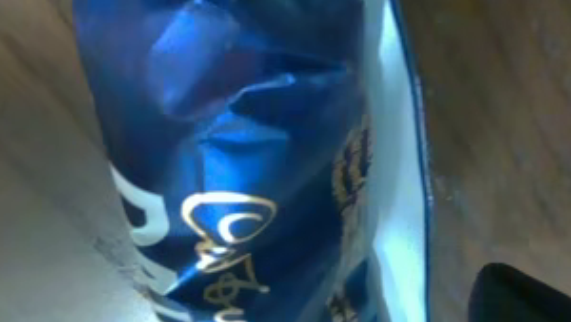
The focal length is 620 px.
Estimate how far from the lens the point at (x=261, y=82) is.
Approximately 5.3 centimeters
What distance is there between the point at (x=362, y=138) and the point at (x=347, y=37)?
Approximately 1.8 centimeters
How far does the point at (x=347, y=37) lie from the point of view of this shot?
Approximately 5.7 centimeters
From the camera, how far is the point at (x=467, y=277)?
Approximately 12.2 centimeters
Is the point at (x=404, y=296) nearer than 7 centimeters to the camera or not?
No
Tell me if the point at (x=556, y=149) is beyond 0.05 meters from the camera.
Yes
